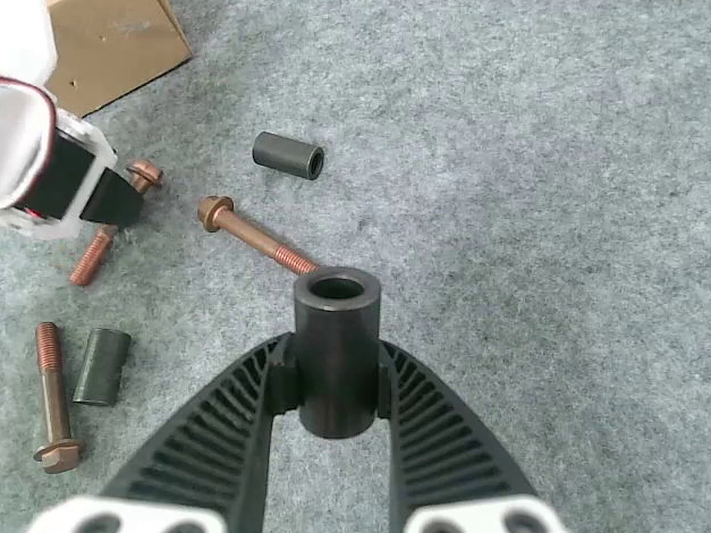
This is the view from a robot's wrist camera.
Relative to the camera, is the black sleeve at <335, 319> farther off than the spot at <443, 24>?
A) Yes
B) No
B) No
please estimate depth for the spot at <179, 140>
A) 15.7 centimeters
B) 30.2 centimeters
B) 30.2 centimeters
Depth reading at the spot at <686, 471>?
A) 14.0 centimeters
B) 9.9 centimeters
C) 27.9 centimeters
D) 19.8 centimeters
D) 19.8 centimeters
